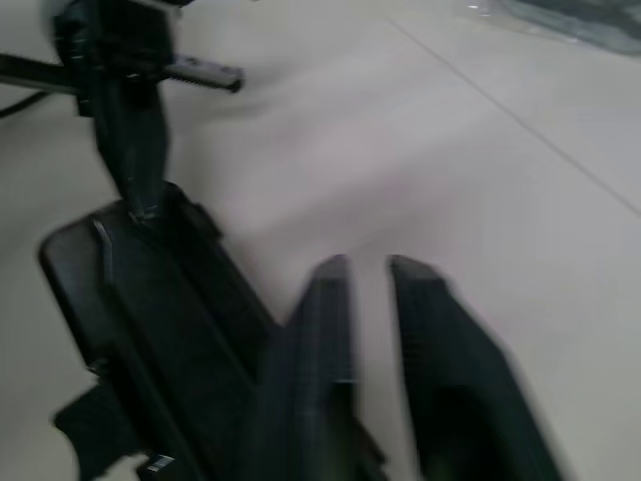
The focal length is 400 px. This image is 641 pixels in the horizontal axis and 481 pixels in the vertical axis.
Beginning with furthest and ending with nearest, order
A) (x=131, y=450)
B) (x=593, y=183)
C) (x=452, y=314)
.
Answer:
(x=593, y=183) > (x=131, y=450) > (x=452, y=314)

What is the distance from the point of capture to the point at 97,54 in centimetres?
15.9

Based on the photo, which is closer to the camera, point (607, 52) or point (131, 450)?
point (131, 450)

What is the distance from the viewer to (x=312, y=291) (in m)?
0.08

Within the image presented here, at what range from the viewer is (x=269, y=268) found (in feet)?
0.70

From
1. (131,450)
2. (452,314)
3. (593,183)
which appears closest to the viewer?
(452,314)

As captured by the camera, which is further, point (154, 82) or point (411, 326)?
point (154, 82)

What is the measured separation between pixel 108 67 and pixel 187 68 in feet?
0.23

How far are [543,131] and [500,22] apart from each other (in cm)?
14.6

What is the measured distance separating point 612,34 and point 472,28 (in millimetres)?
126

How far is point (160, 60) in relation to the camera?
0.18 metres

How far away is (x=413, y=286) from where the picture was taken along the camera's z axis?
7.7cm

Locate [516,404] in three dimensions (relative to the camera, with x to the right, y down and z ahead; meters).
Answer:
(0.031, 0.026, 0.061)

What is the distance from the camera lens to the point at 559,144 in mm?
295

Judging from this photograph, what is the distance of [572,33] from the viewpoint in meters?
0.36

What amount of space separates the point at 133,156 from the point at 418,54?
10.72 inches

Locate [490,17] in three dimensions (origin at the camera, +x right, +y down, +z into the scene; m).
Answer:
(0.168, -0.215, 0.378)

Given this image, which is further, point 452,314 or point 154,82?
point 154,82

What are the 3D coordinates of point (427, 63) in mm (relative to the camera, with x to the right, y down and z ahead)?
(95, -151, 335)

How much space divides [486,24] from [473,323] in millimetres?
398

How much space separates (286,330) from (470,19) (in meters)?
0.41

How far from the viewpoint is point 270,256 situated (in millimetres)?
218

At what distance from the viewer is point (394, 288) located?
0.270ft
